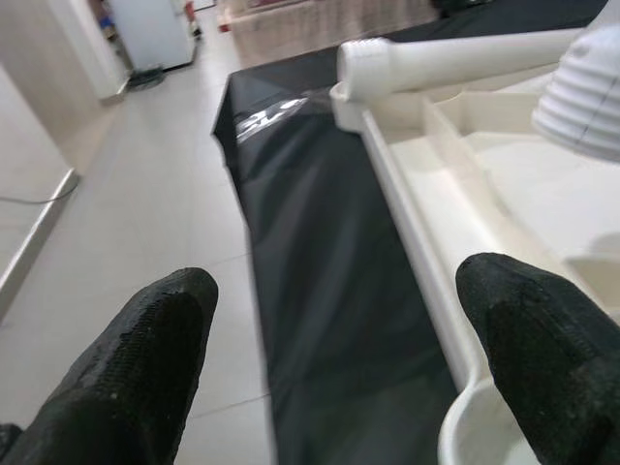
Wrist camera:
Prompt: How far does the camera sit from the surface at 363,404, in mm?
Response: 174 millimeters

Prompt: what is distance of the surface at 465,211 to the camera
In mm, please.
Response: 251 millimeters

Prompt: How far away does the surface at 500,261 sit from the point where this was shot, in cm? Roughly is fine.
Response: 9 centimeters

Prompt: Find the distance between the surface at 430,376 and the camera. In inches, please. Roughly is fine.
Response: 7 inches

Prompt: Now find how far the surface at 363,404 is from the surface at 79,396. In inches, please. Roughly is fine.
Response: 5 inches

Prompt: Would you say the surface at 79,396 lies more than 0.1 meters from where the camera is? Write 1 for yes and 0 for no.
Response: 0

